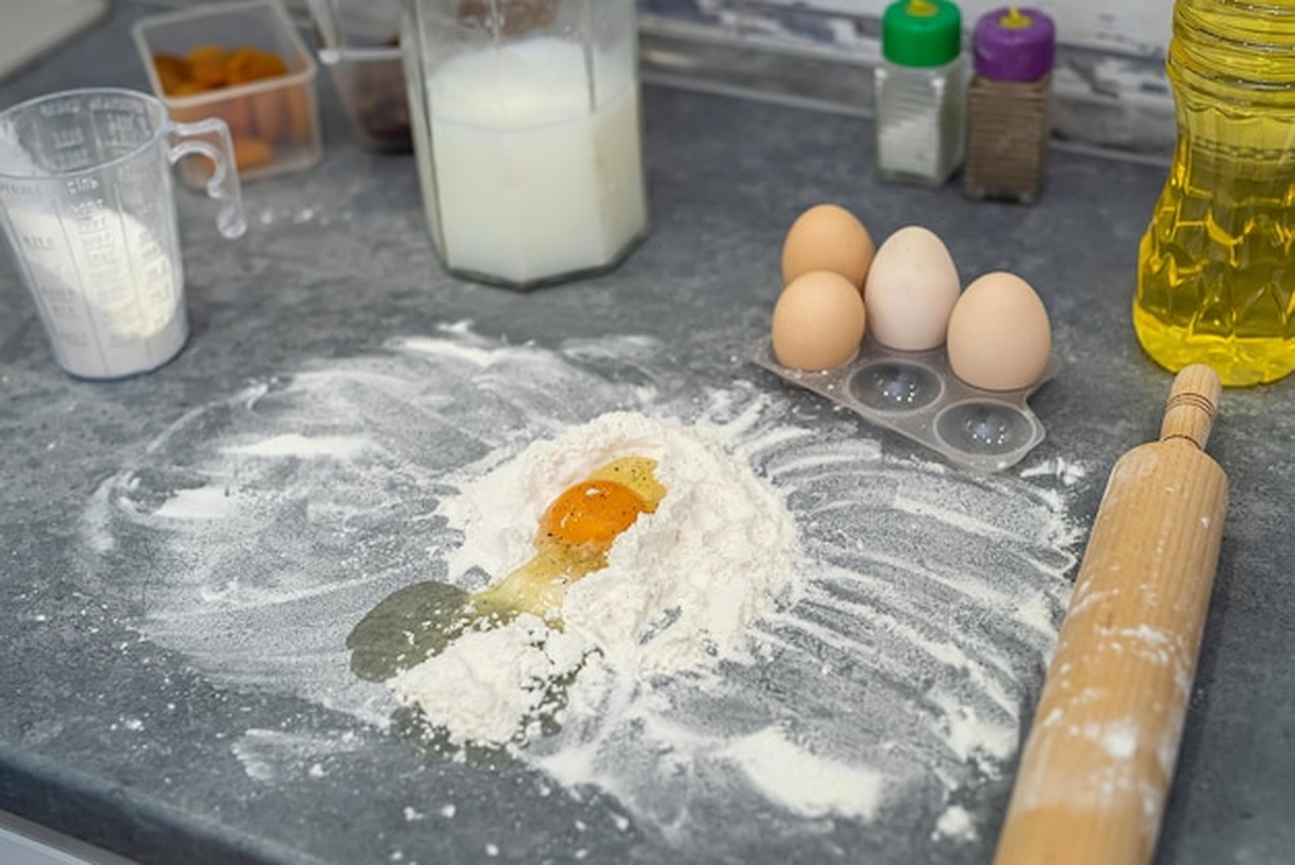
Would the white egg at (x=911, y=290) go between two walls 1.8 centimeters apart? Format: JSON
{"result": false}
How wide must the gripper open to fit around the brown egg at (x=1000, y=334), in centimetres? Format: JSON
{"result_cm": 4.7}
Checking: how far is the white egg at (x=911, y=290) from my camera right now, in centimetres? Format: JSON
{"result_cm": 106.7}
